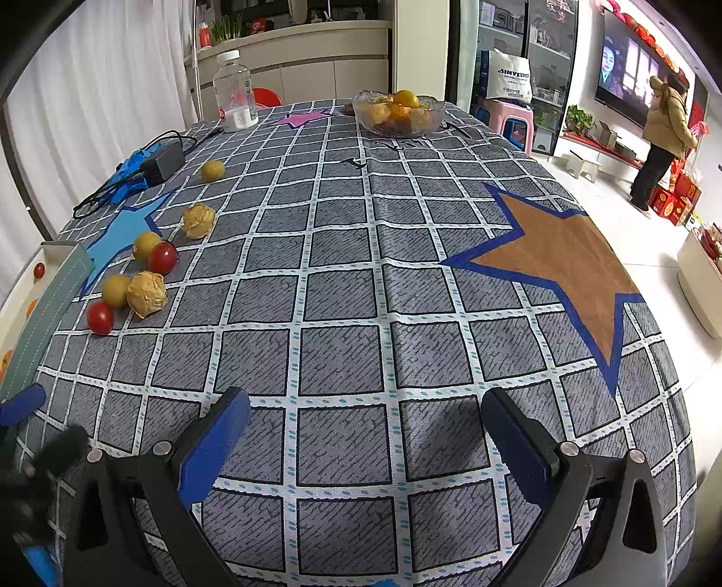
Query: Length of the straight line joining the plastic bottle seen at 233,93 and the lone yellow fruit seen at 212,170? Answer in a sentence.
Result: The lone yellow fruit seen at 212,170 lies at a distance from the plastic bottle seen at 233,93 of about 24.4 cm.
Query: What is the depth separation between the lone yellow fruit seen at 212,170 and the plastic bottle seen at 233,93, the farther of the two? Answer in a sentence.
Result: How much farther the plastic bottle seen at 233,93 is than the lone yellow fruit seen at 212,170 from the camera: 8.9 cm.
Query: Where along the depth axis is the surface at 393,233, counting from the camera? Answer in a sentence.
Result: The image puts the surface at 393,233 at a depth of 17.9 cm.
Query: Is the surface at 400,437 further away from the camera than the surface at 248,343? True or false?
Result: False
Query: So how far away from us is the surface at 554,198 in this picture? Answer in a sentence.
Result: In camera coordinates, the surface at 554,198 has a depth of 20.2 cm.
